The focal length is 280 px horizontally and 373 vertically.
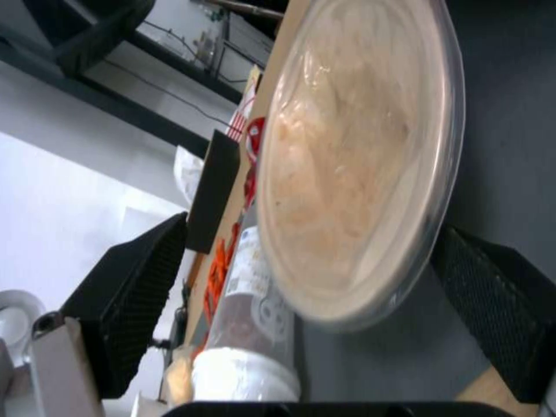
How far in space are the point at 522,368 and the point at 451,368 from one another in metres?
0.07

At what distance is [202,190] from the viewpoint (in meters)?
0.69

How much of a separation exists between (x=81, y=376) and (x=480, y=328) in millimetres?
108

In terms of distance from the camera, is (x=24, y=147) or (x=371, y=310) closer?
(x=371, y=310)

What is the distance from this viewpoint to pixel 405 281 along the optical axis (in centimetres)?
10.3

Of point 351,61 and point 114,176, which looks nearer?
point 351,61

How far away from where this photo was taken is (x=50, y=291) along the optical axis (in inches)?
35.47

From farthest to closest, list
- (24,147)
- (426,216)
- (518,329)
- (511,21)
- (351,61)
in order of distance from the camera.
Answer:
1. (24,147)
2. (351,61)
3. (511,21)
4. (426,216)
5. (518,329)

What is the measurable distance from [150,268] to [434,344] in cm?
14.3

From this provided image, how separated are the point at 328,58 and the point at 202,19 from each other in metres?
2.34

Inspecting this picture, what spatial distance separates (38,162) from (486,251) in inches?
36.44

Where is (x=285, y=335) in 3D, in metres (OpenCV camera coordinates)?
(0.006, 0.073, 0.223)

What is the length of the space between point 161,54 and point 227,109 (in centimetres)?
32.4

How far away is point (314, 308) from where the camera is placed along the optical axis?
0.14m

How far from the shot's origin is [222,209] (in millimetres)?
721

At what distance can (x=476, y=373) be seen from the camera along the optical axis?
0.13 m

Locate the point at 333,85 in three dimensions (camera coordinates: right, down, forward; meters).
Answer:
(0.046, -0.078, 0.230)

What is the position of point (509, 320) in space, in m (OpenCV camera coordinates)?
(0.062, 0.022, 0.075)

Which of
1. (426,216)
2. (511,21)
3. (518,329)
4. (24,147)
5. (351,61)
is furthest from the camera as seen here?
(24,147)

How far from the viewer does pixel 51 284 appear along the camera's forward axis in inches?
35.01

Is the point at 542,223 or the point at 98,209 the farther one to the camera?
the point at 98,209

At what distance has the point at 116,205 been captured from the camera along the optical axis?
79.8cm

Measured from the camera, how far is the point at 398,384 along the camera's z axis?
16.2cm
